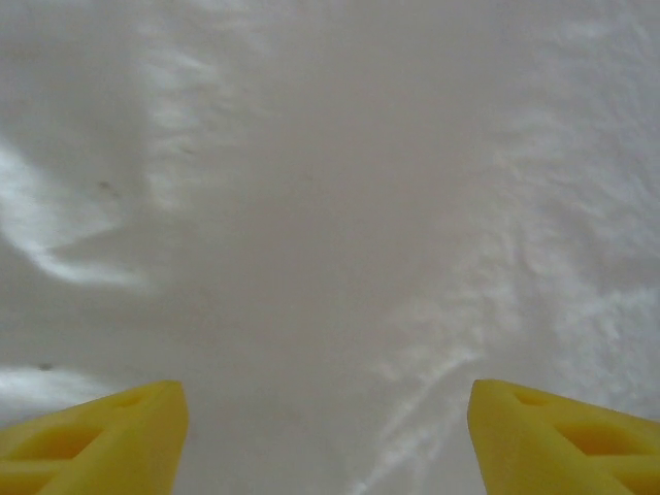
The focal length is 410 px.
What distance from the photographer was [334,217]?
19.4 centimetres

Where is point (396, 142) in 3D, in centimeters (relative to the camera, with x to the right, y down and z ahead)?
(3.9, -5.7, 21.6)

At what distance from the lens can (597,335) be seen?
280mm

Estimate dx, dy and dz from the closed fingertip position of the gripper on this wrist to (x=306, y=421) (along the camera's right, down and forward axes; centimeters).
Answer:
(-0.8, 4.0, 8.3)

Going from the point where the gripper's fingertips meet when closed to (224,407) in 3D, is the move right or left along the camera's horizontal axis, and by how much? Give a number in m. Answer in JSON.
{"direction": "left", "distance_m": 0.041}

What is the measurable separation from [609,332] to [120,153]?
0.33m

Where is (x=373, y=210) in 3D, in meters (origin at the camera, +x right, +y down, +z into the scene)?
(0.025, -0.019, 0.204)

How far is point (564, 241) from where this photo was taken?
0.899ft

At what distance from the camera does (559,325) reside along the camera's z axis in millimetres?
261

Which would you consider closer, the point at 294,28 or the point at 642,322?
the point at 294,28

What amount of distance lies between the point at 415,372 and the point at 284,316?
77 millimetres

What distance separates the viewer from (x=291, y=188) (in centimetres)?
18.5

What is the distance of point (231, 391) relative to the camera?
0.534ft

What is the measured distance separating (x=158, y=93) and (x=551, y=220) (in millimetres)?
247

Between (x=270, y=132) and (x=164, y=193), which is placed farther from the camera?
(x=270, y=132)

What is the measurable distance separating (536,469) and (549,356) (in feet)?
0.71

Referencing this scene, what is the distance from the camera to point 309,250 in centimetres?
18.6

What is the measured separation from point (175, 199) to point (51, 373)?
7.5cm

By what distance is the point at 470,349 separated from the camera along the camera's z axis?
22.4cm

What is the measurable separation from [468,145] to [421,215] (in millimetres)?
59

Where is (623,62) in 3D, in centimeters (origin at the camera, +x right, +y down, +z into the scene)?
(25.2, -15.7, 33.7)

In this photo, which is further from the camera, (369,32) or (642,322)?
(642,322)

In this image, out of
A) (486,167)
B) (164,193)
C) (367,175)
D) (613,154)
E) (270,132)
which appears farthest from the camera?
(613,154)

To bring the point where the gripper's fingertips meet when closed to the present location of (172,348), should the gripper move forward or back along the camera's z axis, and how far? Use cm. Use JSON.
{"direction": "forward", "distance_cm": 6.2}

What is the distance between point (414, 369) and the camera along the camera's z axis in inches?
8.07

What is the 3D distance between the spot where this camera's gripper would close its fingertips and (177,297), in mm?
88

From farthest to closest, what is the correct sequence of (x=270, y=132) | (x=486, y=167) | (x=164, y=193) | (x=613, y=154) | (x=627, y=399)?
(x=613, y=154), (x=627, y=399), (x=486, y=167), (x=270, y=132), (x=164, y=193)
